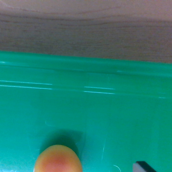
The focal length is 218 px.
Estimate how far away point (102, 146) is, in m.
0.312
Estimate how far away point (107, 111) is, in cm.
31.0
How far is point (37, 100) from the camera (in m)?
0.310
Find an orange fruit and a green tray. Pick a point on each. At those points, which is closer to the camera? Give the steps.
Orange fruit: at (58, 159), depth ≈ 26.6 cm
Green tray: at (54, 64), depth ≈ 18.3 cm
Comparison: 18.3 < 26.6
Closer: green tray
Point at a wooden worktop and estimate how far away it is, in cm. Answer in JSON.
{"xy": [61, 32], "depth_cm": 31.0}
